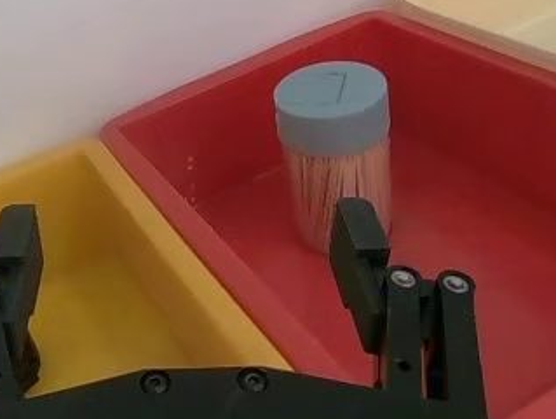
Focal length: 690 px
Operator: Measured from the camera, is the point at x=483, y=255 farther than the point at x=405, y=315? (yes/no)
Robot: yes
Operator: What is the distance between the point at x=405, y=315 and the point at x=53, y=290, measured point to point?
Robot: 25 cm
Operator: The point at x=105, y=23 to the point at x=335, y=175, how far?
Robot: 13 cm
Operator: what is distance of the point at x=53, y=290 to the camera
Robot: 35 cm
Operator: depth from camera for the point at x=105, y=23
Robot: 33 cm
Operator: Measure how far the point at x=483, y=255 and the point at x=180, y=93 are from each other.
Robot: 17 cm
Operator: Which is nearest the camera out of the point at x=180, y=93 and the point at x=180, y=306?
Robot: the point at x=180, y=306
